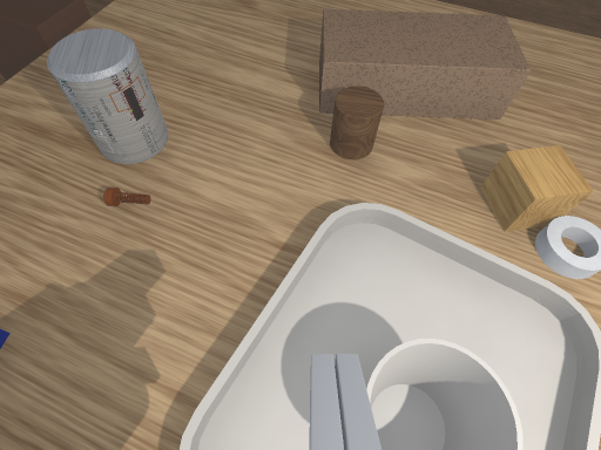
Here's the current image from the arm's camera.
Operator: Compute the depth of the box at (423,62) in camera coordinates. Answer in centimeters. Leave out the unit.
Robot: 38.6
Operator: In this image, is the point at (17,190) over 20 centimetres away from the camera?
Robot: yes
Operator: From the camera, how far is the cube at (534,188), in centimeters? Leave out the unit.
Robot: 31.8
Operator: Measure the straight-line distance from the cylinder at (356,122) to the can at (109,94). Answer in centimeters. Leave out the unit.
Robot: 22.3
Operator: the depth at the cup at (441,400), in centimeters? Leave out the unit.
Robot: 26.3
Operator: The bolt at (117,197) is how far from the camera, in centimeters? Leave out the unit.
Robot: 35.5
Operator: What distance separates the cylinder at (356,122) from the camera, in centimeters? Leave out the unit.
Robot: 35.7
